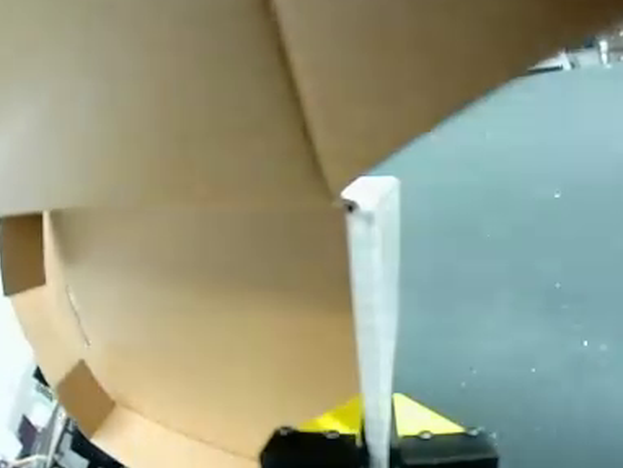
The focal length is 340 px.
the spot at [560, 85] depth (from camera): 12.7 in
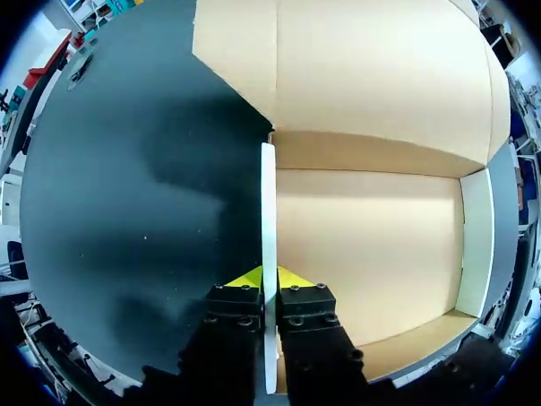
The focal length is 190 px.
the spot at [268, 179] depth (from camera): 3.4 in
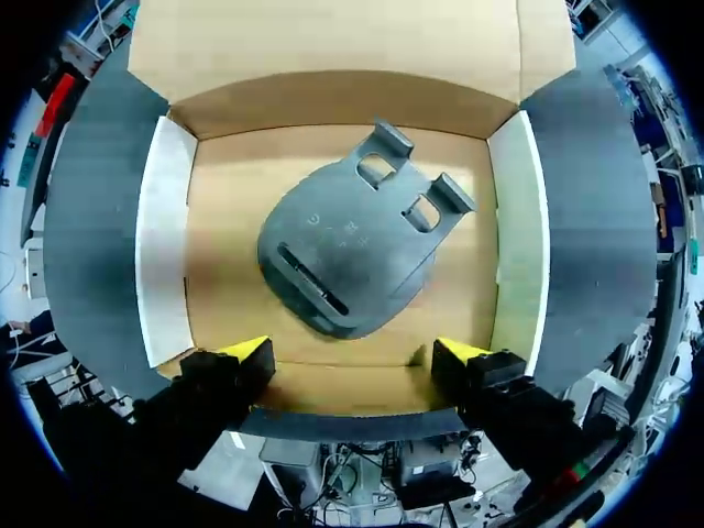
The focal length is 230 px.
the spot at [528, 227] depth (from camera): 3.3 in
